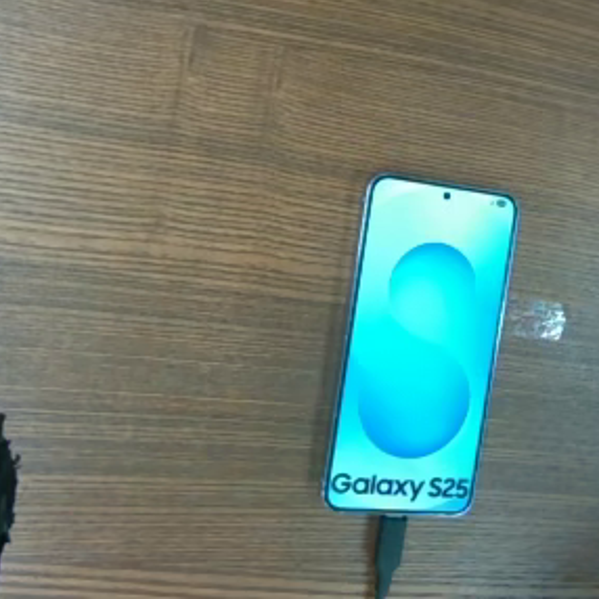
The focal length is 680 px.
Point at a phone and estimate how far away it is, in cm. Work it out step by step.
Location: (436, 229)
Endpoints: (396, 512), (445, 185)
Apparent span = √((445 - 396)² + (512 - 185)²) = 331 px
Real span ≈ 14.4 cm
Depth = focal length · real span / apparent span = 680 · 14.4 / 331 = 29.6 cm
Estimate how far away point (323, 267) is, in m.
0.29
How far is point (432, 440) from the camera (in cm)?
29.9
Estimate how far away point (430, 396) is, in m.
0.30
